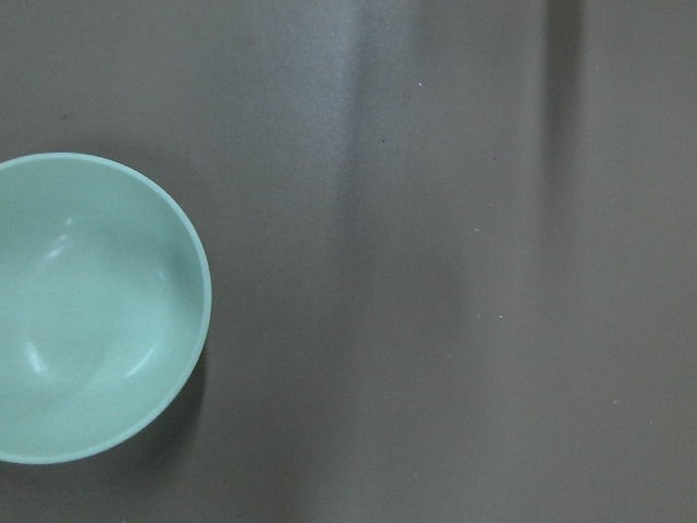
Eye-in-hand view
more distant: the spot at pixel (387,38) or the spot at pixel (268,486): The spot at pixel (387,38)
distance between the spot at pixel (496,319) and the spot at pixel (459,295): 1.0 inches
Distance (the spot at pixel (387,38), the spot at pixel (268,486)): 10.7 inches
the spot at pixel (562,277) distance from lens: 11.9 inches
